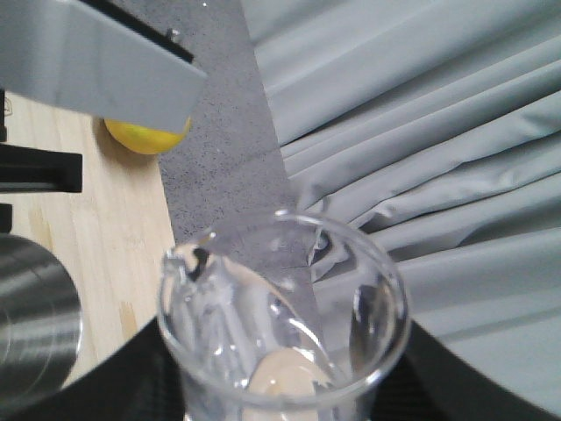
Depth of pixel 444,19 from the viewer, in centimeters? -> ~61.7 cm.
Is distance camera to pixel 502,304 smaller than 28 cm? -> No.
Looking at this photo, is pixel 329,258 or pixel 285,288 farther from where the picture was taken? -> Pixel 285,288.
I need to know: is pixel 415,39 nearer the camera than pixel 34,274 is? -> No.
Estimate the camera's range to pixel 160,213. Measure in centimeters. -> ~37.1 cm.
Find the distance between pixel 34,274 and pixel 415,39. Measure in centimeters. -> ~62.7 cm.
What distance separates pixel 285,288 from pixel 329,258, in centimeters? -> ~3.6 cm.
